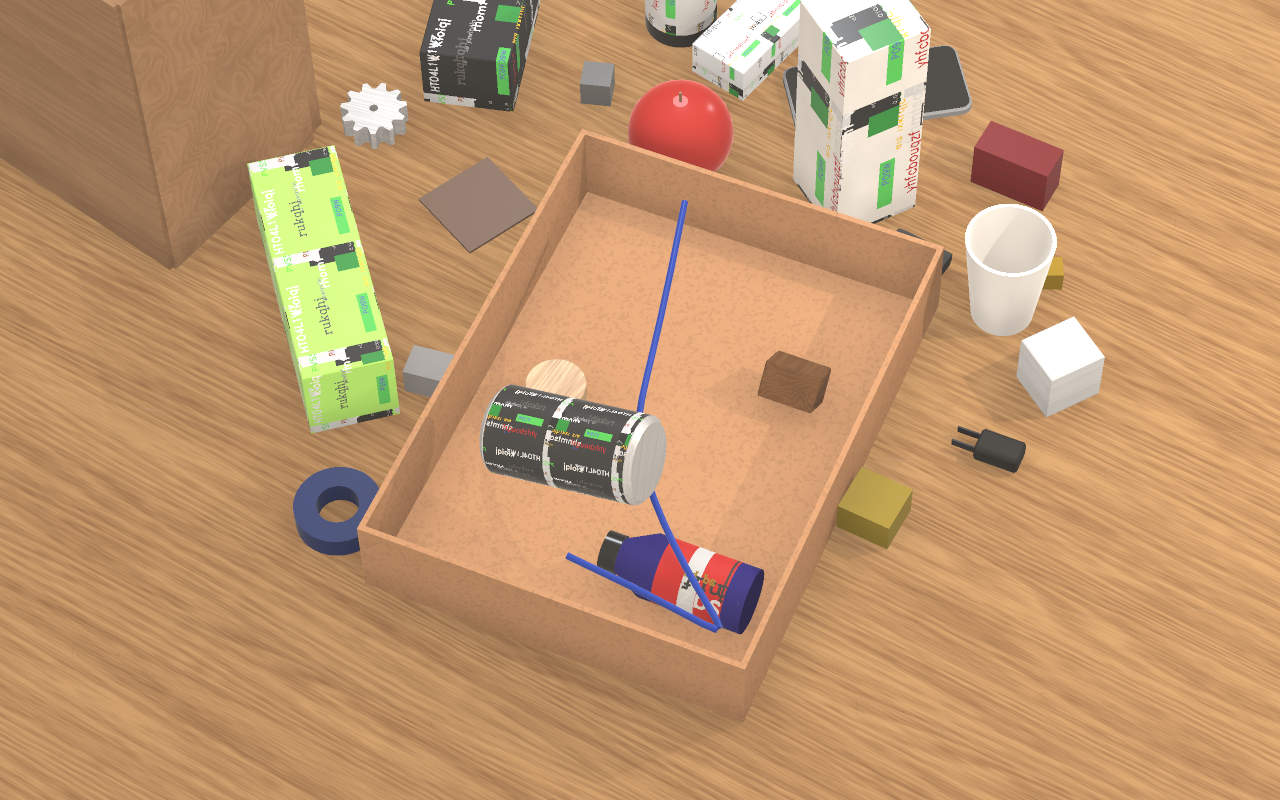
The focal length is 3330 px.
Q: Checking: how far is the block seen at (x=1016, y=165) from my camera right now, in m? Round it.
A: 2.6 m
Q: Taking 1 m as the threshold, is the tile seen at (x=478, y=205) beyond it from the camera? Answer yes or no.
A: yes
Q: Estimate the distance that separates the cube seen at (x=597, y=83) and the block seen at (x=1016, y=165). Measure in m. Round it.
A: 0.3 m
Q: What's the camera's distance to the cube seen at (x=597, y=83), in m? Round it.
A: 2.7 m
